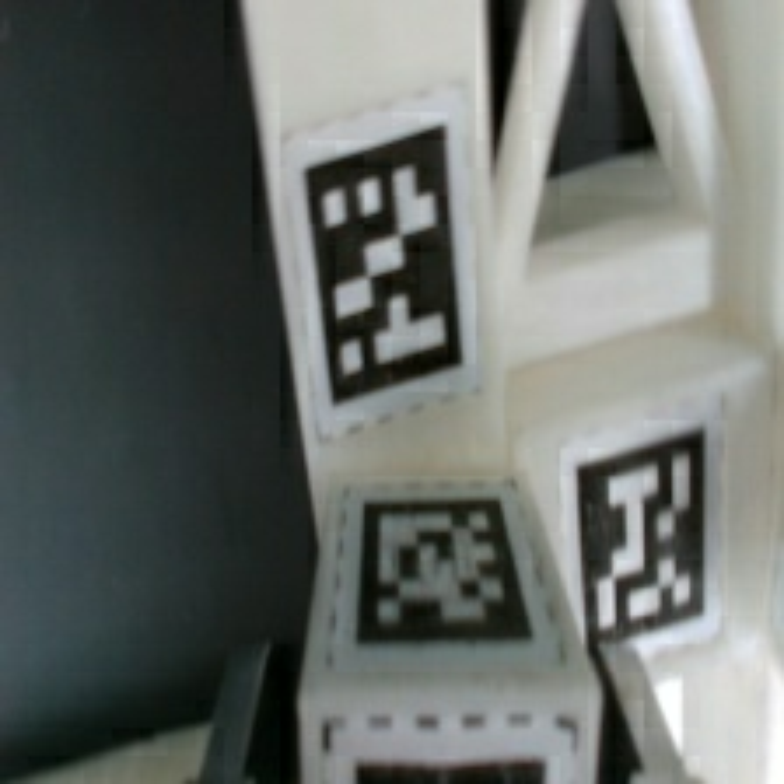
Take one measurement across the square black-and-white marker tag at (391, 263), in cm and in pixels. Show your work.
Actual size ≈ 2.5 cm
Edge pixels: (298, 276), (471, 252)
Apparent size = √((471 - 298)² + (276 - 252)²) = 175 px
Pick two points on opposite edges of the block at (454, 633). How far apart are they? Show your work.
Actual size ≈ 3.0 cm
Edge pixels: (309, 633), (575, 633)
Apparent size = 575 - 309 = 266 px
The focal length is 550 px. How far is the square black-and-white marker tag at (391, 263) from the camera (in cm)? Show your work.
Distance = focal length × actual size / apparent size = 550 × 2.5 / 175 = 7.9 cm
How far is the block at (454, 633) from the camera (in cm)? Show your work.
Distance = focal length × actual size / apparent size = 550 × 3.0 / 266 = 6.2 cm
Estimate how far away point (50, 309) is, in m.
0.180
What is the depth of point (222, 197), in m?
0.172
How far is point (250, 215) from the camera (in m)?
0.173
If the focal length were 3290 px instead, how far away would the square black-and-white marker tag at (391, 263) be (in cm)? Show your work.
Distance = focal length × actual size / apparent size = 3290 × 2.5 / 175 = 47.0 cm
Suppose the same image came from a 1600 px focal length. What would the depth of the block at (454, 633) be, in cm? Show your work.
Distance = focal length × actual size / apparent size = 1600 × 3.0 / 266 = 18.0 cm
